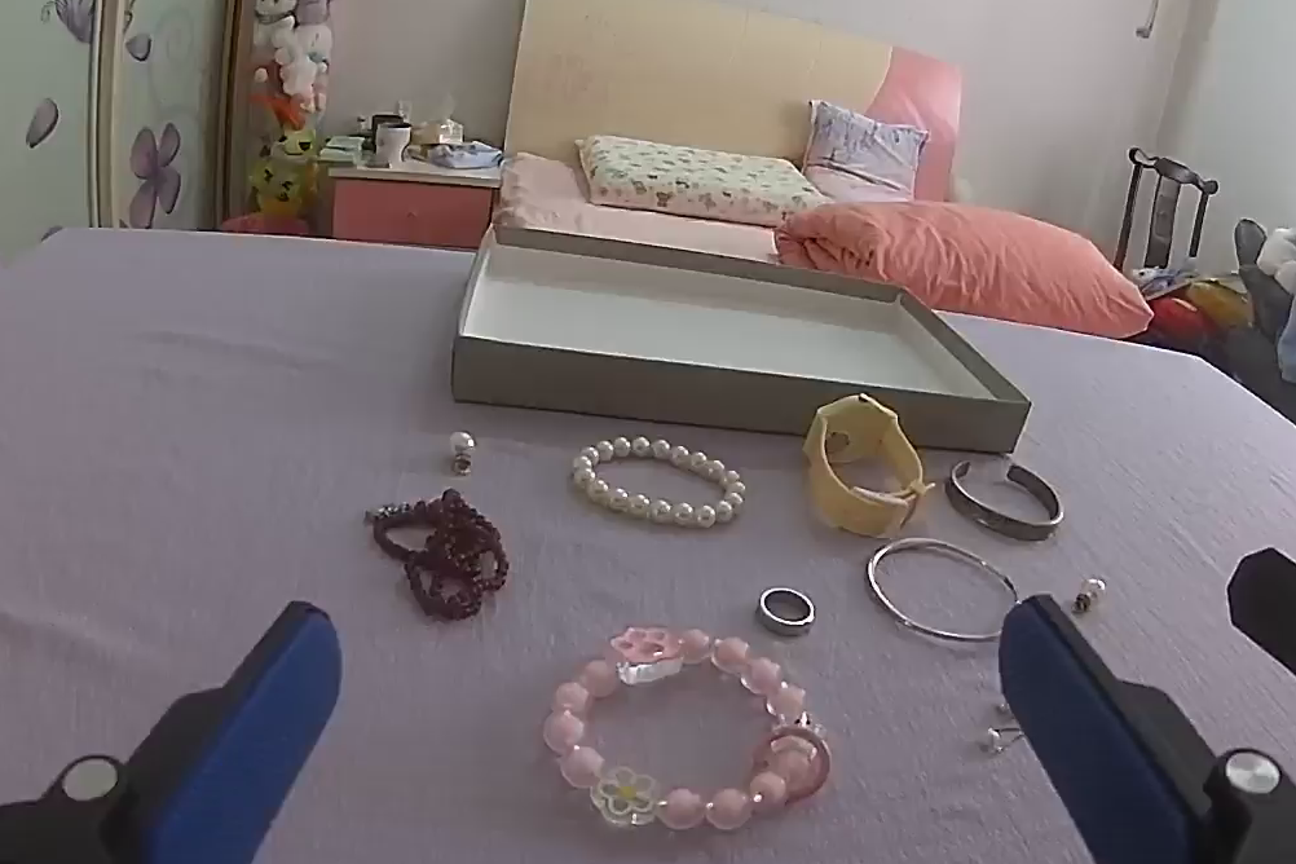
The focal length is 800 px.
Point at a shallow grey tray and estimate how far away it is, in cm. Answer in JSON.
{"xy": [550, 387], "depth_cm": 38.8}
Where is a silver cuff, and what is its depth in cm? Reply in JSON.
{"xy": [1003, 503], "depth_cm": 39.6}
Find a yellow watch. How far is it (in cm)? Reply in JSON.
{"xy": [867, 464], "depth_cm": 41.0}
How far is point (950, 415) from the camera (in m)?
0.43
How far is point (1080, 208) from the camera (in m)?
2.92
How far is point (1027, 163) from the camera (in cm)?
277.1
